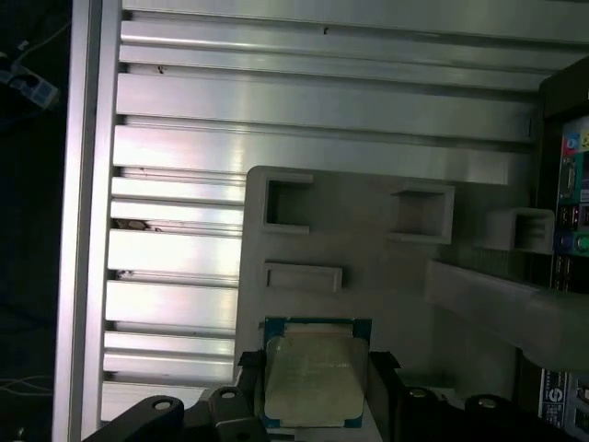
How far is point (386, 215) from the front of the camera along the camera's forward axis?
0.273 meters

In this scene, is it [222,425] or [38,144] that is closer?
[222,425]

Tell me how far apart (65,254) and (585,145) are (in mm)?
379

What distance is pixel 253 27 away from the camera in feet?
0.901

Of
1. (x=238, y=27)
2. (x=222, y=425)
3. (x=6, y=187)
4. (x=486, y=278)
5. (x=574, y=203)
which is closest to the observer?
(x=222, y=425)

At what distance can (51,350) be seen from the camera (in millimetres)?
1076

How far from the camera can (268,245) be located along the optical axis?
0.892ft

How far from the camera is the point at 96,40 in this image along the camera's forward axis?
275 mm

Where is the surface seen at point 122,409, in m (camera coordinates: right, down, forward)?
(-0.133, 0.143, 0.280)

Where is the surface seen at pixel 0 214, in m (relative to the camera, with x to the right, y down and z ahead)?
(-0.860, -0.034, 1.052)

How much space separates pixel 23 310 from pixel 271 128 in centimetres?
116.2

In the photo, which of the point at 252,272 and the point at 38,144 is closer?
the point at 252,272

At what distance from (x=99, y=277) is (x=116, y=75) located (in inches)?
6.06

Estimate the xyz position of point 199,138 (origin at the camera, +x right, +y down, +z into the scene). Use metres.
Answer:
(-0.072, -0.066, 0.275)

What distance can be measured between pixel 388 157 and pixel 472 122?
71mm

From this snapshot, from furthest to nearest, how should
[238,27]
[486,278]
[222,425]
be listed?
[238,27] → [486,278] → [222,425]

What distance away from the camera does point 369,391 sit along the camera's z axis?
142 mm

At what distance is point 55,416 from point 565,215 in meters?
0.407

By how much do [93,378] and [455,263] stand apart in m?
0.291

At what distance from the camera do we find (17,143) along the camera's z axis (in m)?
1.048

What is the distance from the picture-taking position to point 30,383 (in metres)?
1.082

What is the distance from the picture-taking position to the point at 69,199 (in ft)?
0.899

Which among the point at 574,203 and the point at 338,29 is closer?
the point at 574,203
